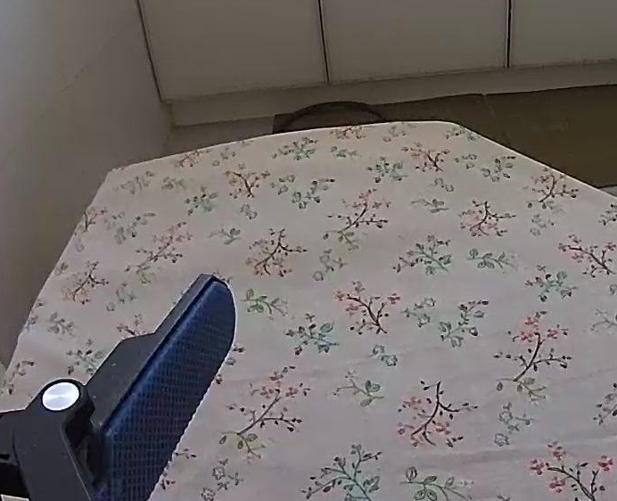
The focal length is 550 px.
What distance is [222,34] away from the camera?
3.631 feet

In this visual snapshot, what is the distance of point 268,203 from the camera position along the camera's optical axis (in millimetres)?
563

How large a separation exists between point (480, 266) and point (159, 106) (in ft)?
3.159

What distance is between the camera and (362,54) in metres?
1.118

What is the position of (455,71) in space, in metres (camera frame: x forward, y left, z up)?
(1.134, -0.318, 0.393)

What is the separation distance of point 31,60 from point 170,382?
794mm

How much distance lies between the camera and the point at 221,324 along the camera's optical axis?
11.4 cm

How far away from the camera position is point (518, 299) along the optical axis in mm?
427

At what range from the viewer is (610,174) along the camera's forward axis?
91.4 cm

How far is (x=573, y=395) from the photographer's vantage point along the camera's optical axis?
1.152 ft

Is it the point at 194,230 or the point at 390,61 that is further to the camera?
the point at 390,61

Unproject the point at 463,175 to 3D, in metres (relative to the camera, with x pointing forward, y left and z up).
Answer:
(0.560, -0.163, 0.079)

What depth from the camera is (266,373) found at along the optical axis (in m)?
0.423

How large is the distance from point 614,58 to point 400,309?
3.308 ft

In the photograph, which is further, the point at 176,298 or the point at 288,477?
the point at 176,298

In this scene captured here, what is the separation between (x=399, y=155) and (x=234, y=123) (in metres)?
0.757

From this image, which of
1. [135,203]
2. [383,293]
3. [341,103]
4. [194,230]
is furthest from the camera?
[341,103]

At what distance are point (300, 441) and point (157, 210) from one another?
319 millimetres

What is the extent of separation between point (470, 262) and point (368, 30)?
0.769 meters

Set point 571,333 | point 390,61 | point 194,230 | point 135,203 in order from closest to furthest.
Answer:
point 571,333 < point 194,230 < point 135,203 < point 390,61

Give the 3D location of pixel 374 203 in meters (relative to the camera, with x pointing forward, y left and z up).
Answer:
(0.541, -0.065, 0.046)

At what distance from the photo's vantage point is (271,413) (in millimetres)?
395
